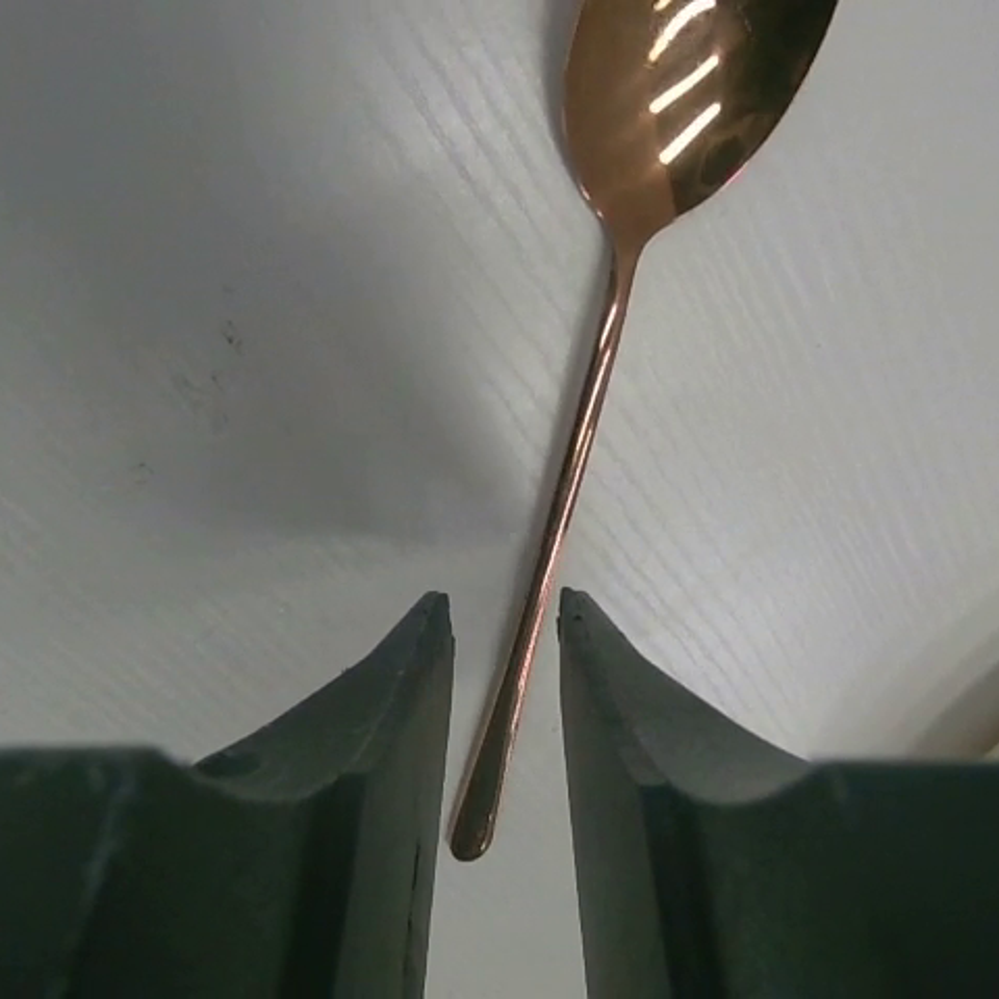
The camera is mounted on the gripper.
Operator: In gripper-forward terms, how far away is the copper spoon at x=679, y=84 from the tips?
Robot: ~5.3 cm
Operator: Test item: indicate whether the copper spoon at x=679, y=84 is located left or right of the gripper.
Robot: right
